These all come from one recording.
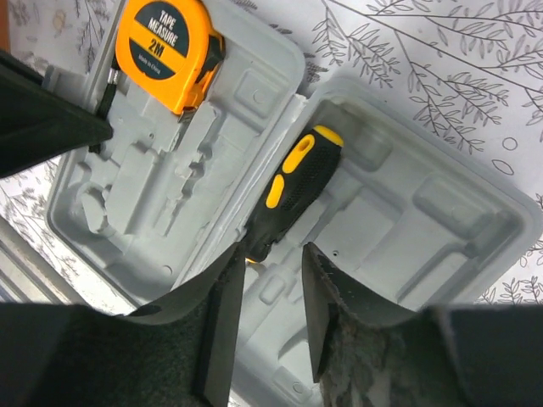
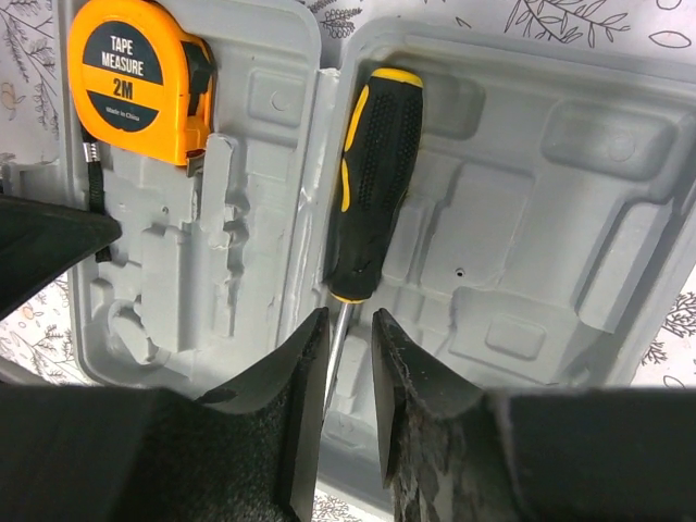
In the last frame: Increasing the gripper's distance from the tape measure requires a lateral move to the right.
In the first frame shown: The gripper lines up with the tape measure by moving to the left.
